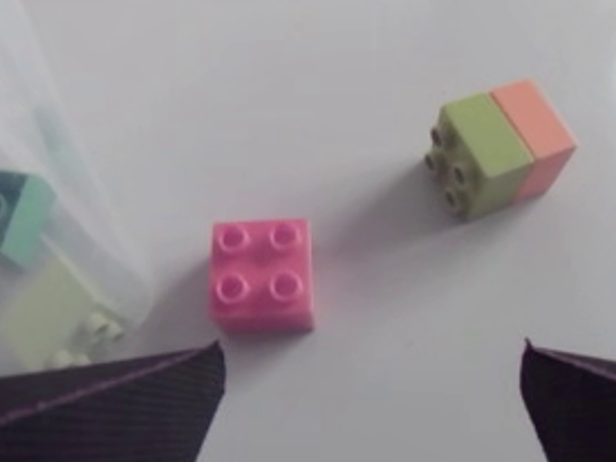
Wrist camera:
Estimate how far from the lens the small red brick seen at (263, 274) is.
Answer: approx. 15.2 centimeters
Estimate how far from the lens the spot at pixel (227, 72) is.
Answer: approx. 21.3 centimeters
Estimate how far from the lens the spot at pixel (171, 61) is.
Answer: approx. 21.9 centimeters
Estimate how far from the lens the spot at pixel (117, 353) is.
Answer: approx. 16.4 centimeters
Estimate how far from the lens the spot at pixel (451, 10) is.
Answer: approx. 22.5 centimeters
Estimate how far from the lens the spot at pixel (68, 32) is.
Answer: approx. 23.6 centimeters
